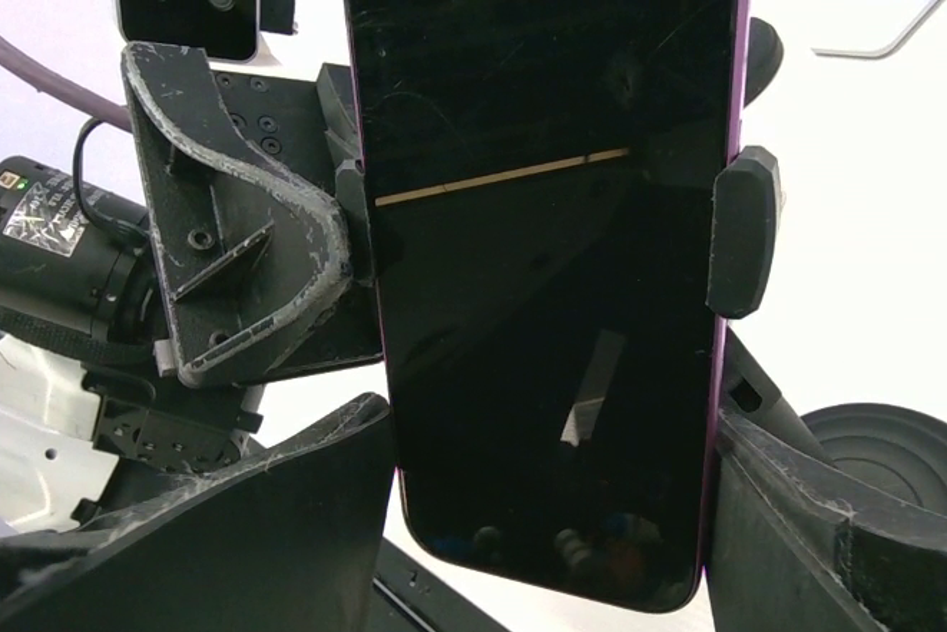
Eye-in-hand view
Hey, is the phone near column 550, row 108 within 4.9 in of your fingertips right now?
Yes
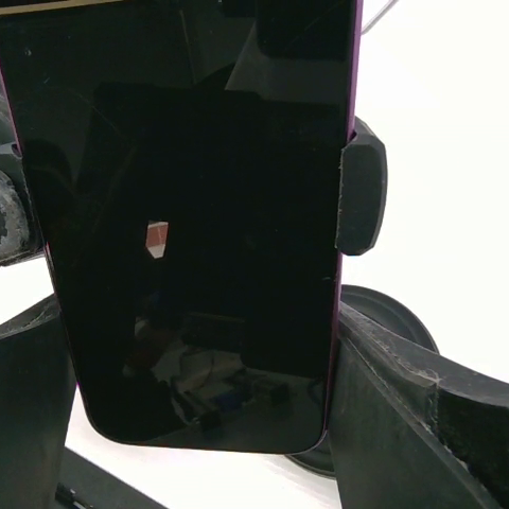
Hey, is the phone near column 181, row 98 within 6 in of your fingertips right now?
Yes
